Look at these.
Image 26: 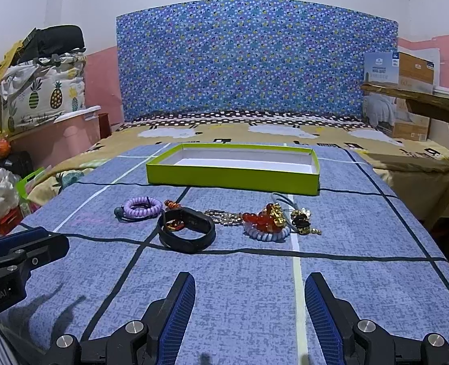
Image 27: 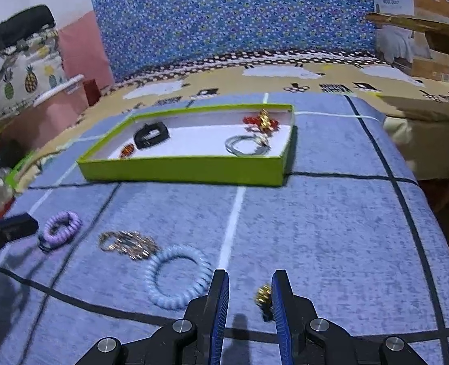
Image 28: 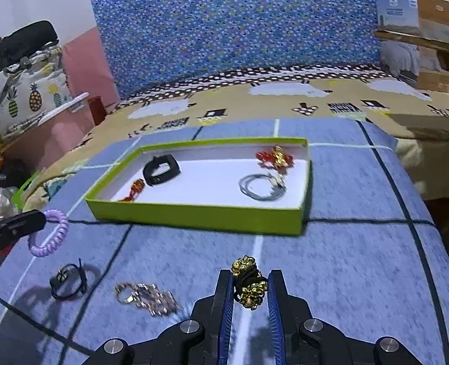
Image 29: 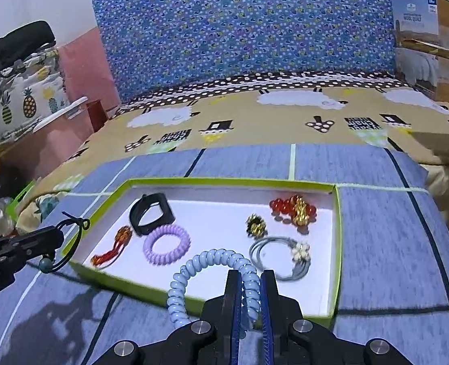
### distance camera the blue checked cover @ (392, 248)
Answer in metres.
0.19

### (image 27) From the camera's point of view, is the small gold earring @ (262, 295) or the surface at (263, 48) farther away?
surface at (263, 48)

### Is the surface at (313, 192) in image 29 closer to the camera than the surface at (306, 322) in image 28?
Nope.

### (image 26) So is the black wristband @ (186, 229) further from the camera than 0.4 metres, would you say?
Nope.

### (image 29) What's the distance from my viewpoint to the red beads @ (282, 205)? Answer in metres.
0.25

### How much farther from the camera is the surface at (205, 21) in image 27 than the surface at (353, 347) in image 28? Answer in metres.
1.19

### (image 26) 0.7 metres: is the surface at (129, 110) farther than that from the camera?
Yep.

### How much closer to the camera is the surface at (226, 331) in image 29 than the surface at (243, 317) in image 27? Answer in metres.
0.07

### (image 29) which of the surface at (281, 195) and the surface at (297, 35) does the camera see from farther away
surface at (297, 35)

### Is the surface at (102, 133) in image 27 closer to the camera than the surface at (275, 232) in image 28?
Nope.

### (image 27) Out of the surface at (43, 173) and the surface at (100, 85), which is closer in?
surface at (43, 173)

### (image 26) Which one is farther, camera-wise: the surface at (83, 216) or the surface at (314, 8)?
surface at (314, 8)

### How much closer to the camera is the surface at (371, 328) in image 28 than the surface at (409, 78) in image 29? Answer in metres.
0.81

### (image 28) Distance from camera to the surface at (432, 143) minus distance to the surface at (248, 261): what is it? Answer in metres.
0.34

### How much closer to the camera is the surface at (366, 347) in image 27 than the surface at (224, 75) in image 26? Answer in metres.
1.48

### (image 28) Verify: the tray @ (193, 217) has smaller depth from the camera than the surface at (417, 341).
Nope.

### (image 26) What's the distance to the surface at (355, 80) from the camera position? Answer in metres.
1.44

